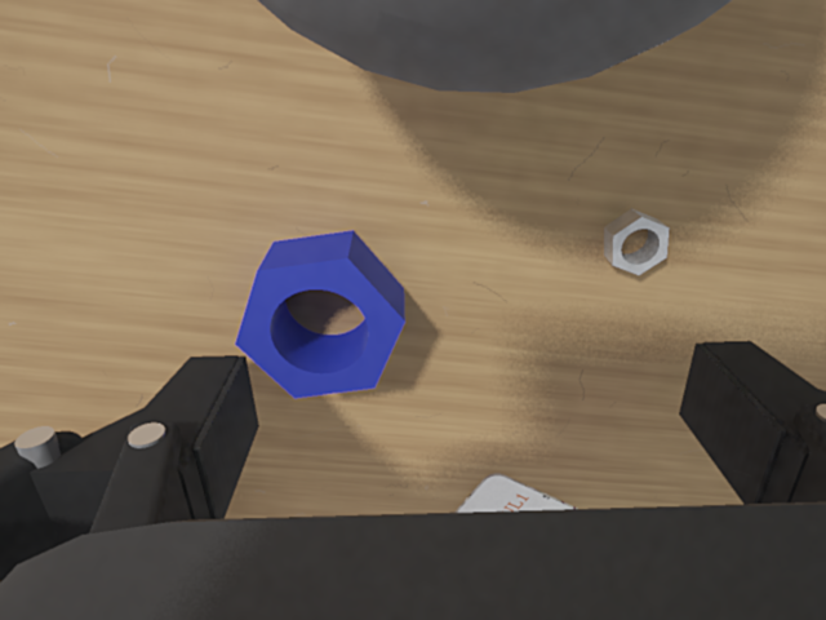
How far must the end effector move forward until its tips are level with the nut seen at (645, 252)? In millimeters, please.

10 millimeters

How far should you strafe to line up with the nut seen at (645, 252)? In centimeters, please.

Right: 3.2 centimeters

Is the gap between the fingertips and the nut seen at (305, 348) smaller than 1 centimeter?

No

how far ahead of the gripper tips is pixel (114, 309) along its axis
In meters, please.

0.011 meters

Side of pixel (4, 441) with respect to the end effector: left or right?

Left

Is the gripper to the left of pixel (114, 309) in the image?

No

